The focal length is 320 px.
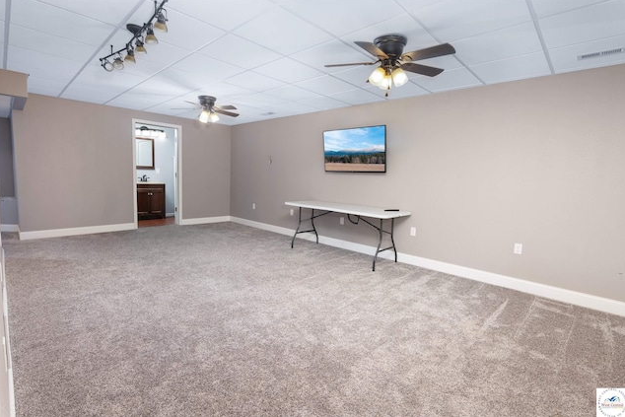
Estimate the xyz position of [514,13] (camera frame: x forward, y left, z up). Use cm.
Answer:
(213, -136, 132)

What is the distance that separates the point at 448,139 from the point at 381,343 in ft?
9.18

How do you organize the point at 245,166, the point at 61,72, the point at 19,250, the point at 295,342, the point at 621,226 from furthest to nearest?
the point at 245,166
the point at 19,250
the point at 61,72
the point at 621,226
the point at 295,342

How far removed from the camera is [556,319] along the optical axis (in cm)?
280

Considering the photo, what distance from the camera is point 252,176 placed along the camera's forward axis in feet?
22.7

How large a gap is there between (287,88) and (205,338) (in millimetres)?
3098

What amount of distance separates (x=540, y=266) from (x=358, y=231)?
7.85ft

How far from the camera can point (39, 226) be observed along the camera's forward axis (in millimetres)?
5192

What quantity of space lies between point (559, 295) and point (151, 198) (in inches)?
308

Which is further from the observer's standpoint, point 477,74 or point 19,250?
point 19,250

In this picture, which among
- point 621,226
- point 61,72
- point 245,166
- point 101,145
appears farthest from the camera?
point 245,166

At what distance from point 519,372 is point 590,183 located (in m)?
2.15

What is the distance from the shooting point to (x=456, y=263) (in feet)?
13.2

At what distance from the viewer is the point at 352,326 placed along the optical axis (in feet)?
8.43

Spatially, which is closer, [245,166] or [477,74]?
[477,74]

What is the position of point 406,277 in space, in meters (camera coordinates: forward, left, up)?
(3.84, -1.15, -0.84)

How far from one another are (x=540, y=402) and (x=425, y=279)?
6.68ft

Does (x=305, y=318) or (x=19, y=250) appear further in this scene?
(x=19, y=250)

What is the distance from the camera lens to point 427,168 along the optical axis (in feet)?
13.9

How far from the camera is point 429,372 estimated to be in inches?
79.1

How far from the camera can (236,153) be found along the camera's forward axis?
24.0 feet

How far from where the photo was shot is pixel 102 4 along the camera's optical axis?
2.18 meters

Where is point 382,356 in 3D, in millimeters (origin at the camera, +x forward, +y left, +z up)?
(2167, -484, -1015)
